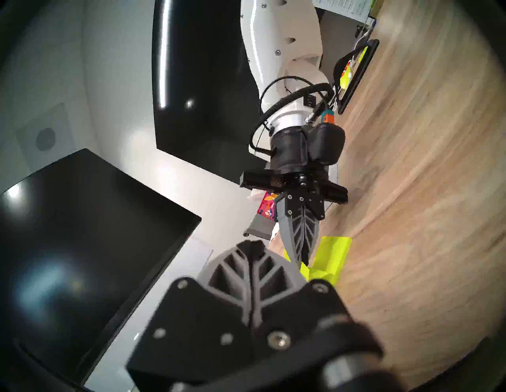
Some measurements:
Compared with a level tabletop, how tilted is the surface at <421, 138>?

About 0°

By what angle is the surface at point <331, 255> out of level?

About 1°

